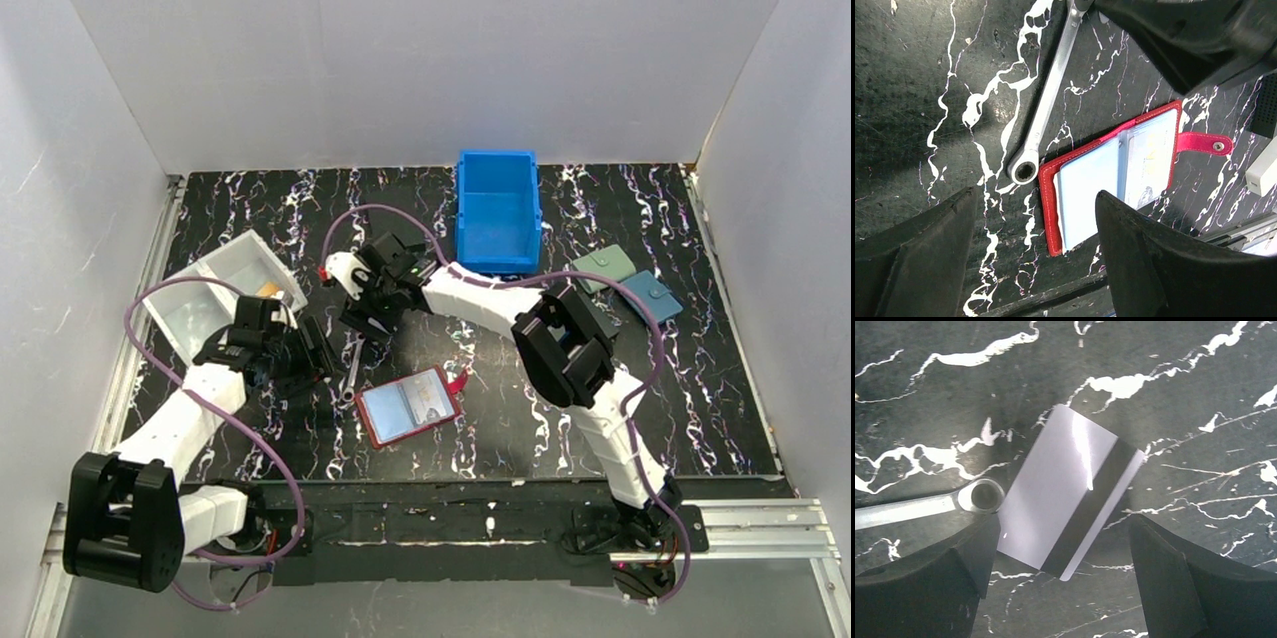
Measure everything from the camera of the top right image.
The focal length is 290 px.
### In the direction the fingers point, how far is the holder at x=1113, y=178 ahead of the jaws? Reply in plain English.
The forward distance from the fingertips along the gripper's pointing direction to the holder at x=1113, y=178 is 6.7 cm.

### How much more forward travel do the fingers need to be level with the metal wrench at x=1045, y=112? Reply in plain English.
In the gripper's forward direction, the gap from the tips to the metal wrench at x=1045, y=112 measures 6.6 cm.

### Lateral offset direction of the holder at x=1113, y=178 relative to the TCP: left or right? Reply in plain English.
Relative to the gripper, the holder at x=1113, y=178 is on the right.

